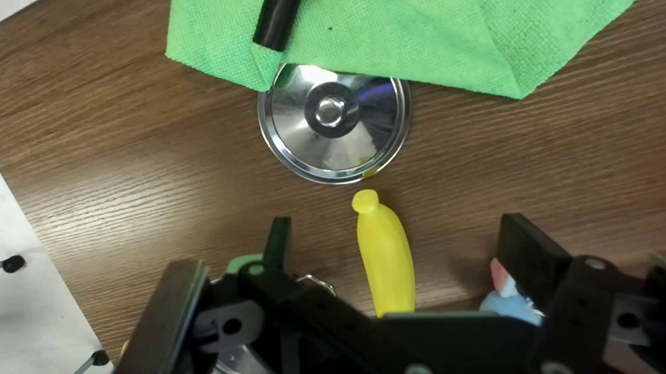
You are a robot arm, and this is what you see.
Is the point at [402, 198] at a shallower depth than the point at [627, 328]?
No.
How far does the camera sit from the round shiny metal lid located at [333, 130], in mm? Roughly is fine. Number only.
243
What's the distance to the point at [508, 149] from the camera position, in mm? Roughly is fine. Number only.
228
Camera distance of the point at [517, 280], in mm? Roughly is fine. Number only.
147
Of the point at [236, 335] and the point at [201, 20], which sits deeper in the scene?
point at [201, 20]
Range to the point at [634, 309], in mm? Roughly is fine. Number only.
113
